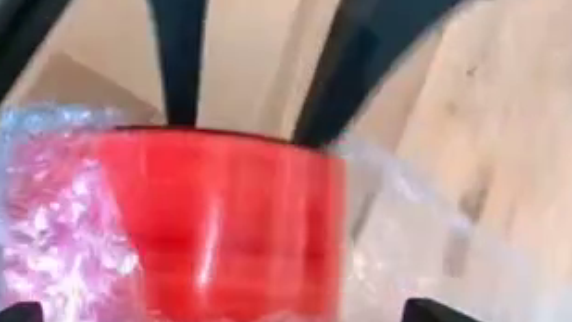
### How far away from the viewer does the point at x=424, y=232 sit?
Maybe 0.248 m.

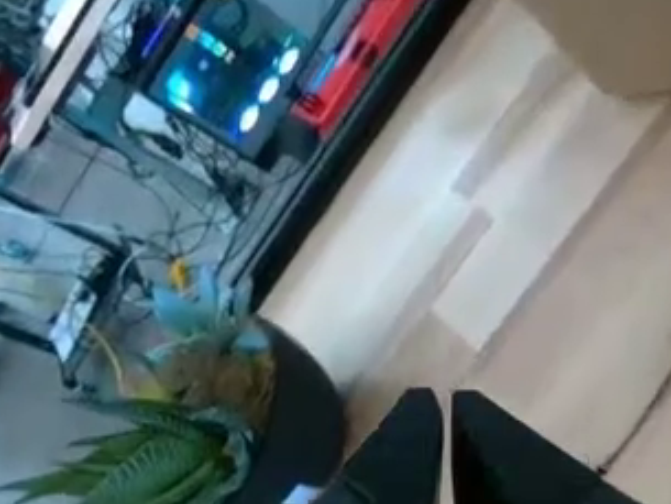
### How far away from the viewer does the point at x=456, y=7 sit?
Maybe 0.440 m.

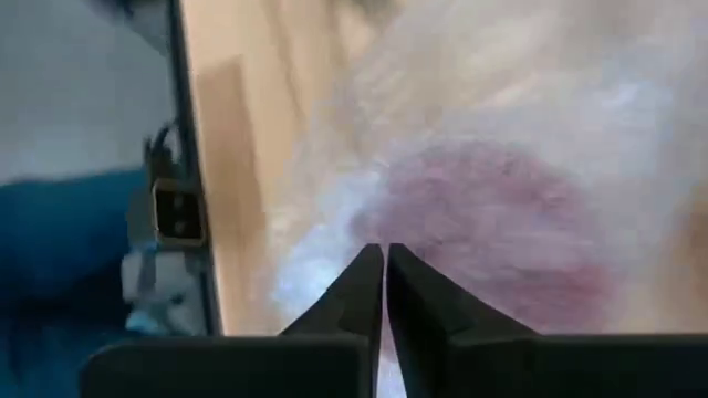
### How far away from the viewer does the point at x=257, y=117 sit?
Maybe 0.273 m.

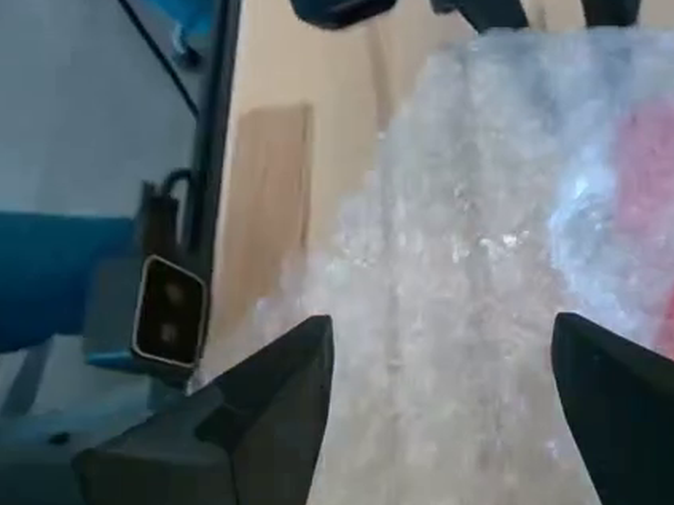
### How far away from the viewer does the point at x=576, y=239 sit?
Maybe 0.217 m.

